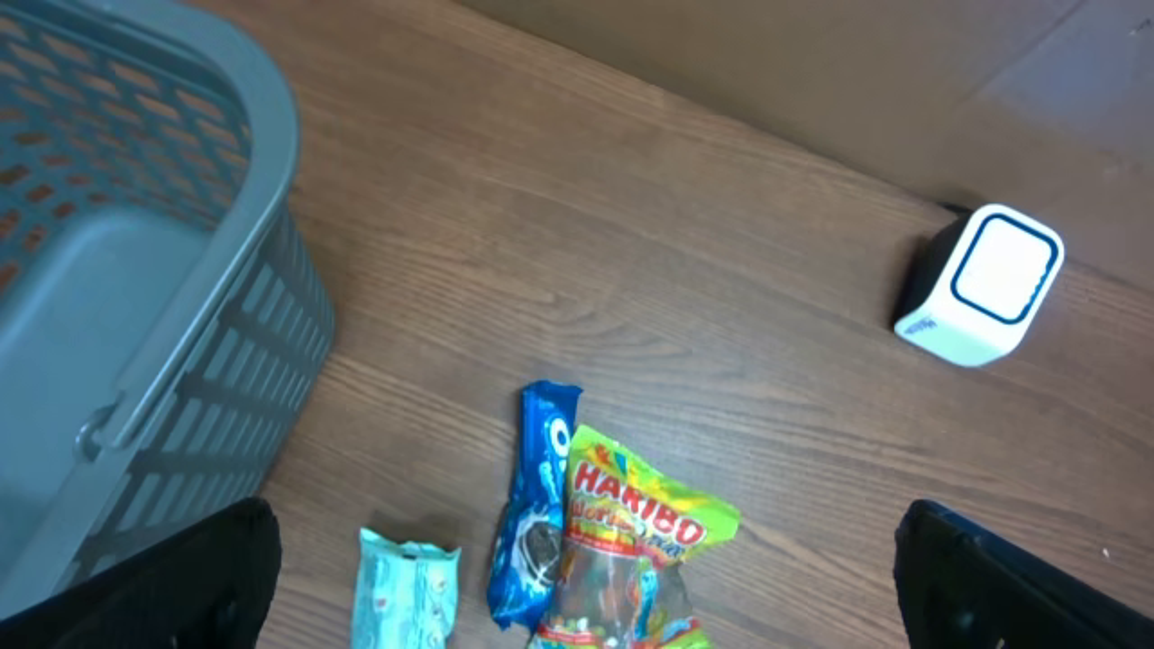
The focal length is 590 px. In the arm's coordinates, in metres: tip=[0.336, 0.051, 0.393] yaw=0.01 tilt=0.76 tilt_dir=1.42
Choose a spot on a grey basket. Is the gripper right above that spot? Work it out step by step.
Grey basket: pixel (166, 309)
Going straight down, the gripper lands at: (502, 507)
Error right in the image ≈ -0.139 m
Error up in the image ≈ 0.073 m
Image right, in the arm's axes = (cos(yaw), sin(yaw)) = (cos(0.01), sin(0.01)) = (1.000, 0.010)
Image up, in the arm's axes = (-sin(yaw), cos(yaw)) = (-0.010, 1.000)
Move = error right × image right + error up × image up = -0.139 × (1.000, 0.010) + 0.073 × (-0.010, 1.000) = (-0.140, 0.072) m
Target = tip + move = (0.336, 0.051) + (-0.140, 0.072) = (0.196, 0.123) m
Distance to move = √((-0.140)² + 0.072²) = 0.157 m
Lined up (within 0.02 m)? 0.157 ≥ 0.02, so no
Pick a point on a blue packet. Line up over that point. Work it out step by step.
Blue packet: pixel (527, 552)
Going straight down, the gripper lands at: (502, 507)
Error right in the image ≈ 0.019 m
Error up in the image ≈ -0.031 m
Image right, in the arm's axes = (cos(yaw), sin(yaw)) = (cos(0.01), sin(0.01)) = (1.000, 0.010)
Image up, in the arm's axes = (-sin(yaw), cos(yaw)) = (-0.010, 1.000)
Move = error right × image right + error up × image up = 0.019 × (1.000, 0.010) + (-0.031) × (-0.010, 1.000) = (0.019, -0.031) m
Target = tip + move = (0.336, 0.051) + (0.019, -0.031) = (0.355, 0.020) m
Distance to move = √(0.019² + (-0.031)²) = 0.036 m
Already lined up (within 0.02 m)? 0.036 ≥ 0.02, so no
